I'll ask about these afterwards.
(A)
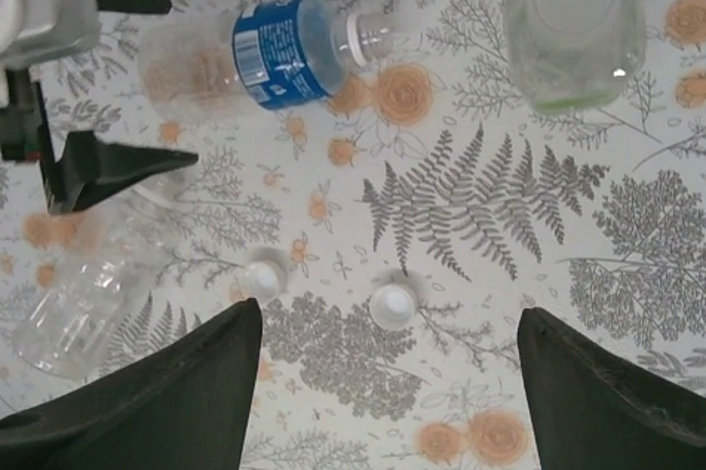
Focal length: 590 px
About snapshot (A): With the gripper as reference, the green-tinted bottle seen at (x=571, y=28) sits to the right.
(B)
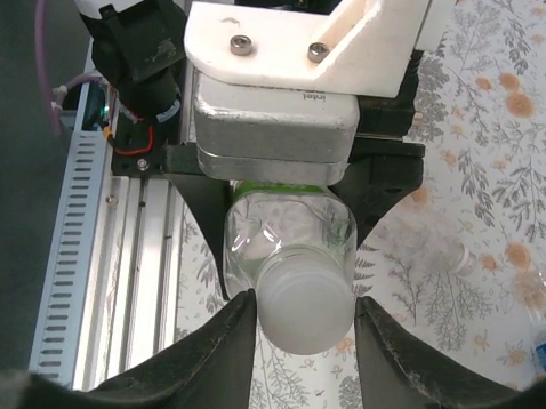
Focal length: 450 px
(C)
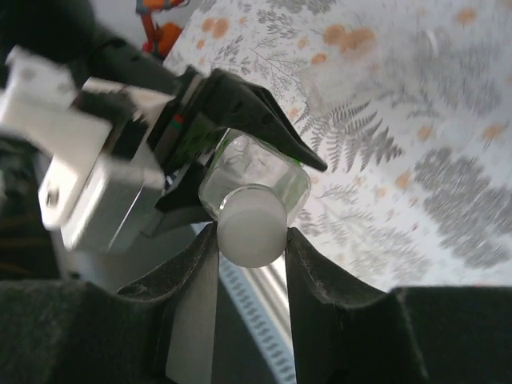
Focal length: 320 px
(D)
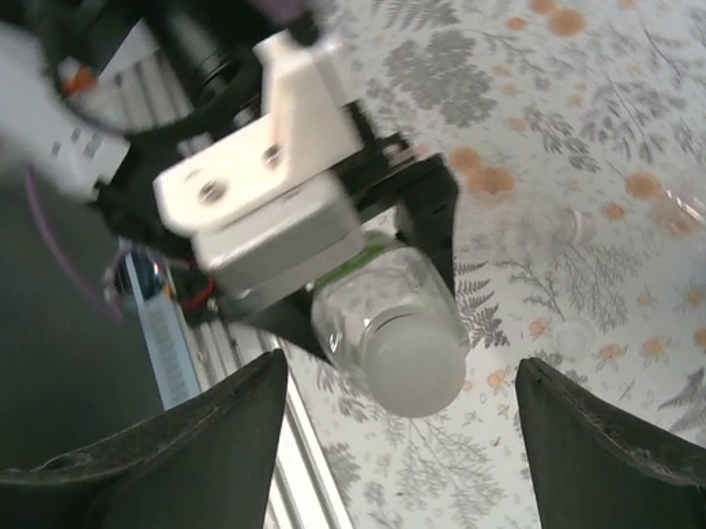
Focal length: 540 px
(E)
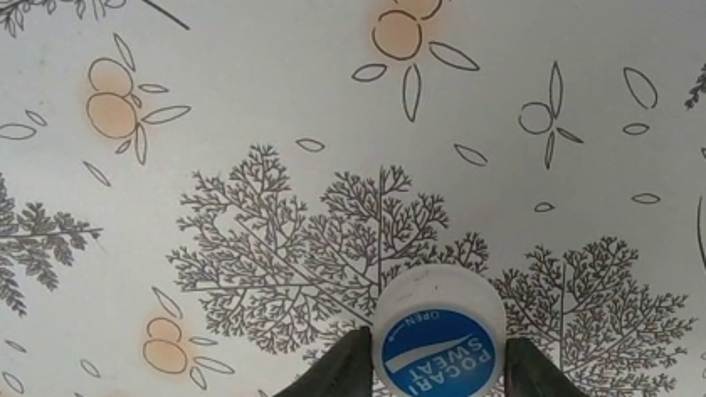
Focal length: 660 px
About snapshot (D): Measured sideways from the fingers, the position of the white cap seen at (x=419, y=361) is 0.5 cm to the right.
